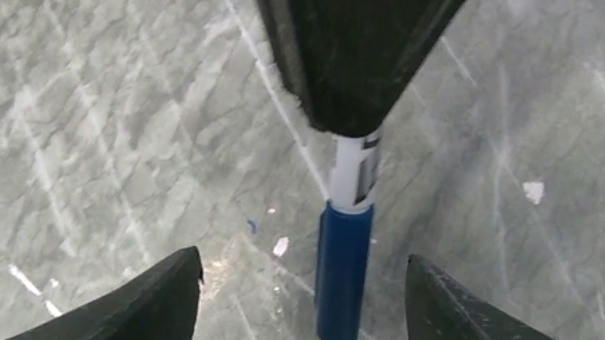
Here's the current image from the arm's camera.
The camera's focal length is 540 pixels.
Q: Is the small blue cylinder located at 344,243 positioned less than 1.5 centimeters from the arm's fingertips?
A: No
